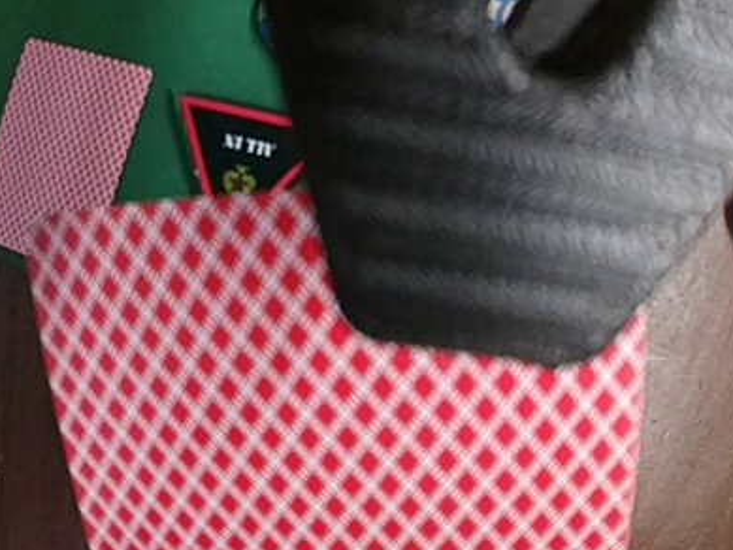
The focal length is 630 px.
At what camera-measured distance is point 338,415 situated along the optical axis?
63 mm

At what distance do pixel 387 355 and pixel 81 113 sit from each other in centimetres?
21.9

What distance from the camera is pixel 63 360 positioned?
2.53 inches

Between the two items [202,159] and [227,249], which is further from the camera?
[202,159]

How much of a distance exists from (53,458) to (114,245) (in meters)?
0.238

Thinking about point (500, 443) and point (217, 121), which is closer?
point (500, 443)

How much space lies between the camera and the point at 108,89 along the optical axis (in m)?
0.231

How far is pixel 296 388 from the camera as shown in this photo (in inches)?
2.47

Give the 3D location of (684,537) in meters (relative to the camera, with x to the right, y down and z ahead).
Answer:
(0.146, 0.120, 0.249)

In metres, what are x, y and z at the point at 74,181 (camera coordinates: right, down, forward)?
(-0.118, -0.037, 0.235)

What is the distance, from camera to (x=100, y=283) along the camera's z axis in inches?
2.42

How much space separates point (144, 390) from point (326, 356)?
2.0cm

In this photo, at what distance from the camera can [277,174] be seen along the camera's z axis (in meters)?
0.222

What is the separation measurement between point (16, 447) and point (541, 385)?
0.268 meters

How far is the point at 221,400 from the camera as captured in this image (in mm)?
63

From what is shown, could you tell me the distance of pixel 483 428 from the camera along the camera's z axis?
0.203 feet

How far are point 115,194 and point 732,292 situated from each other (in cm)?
25.6

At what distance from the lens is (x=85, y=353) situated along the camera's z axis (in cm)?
6.4

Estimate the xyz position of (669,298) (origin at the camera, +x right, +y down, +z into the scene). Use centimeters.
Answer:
(12.3, 1.0, 23.8)

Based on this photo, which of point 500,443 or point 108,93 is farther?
point 108,93
